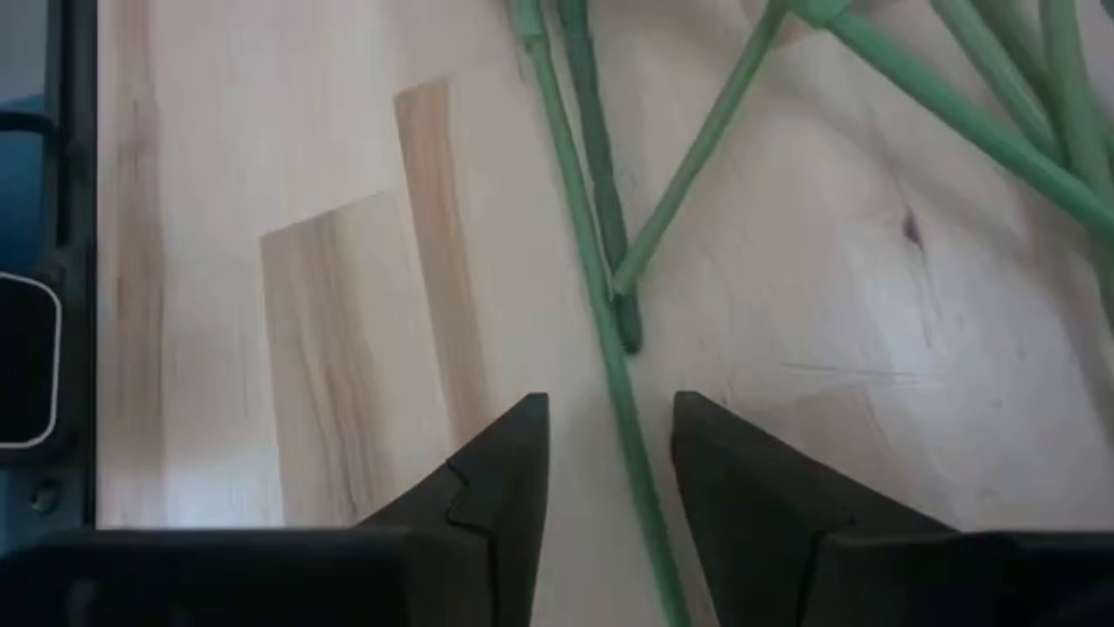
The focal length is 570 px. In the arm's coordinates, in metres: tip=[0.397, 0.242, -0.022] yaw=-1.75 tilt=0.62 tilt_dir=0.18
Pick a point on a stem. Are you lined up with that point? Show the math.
Stem: at (601, 314)
Going straight down, the gripper lands at: (613, 411)
Error right in the picture ≈ -0.001 m
Error up in the picture ≈ 0.018 m
Picture right, in the arm's axes = (cos(yaw), sin(yaw)) = (cos(-1.75), sin(-1.75)) = (-0.178, -0.984)
Picture up, in the arm's axes = (-sin(yaw), cos(yaw)) = (0.984, -0.178)
Move = error right × picture right + error up × picture up = -0.001 × (-0.178, -0.984) + 0.018 × (0.984, -0.178) = (0.018, -0.002) m
New position = tip + move = (0.397, 0.242) + (0.018, -0.002) = (0.415, 0.240) m
Length of the move = √(0.018² + (-0.002)²) = 0.018 m
Lined up (within 0.02 m)? 0.018 < 0.02, so yes
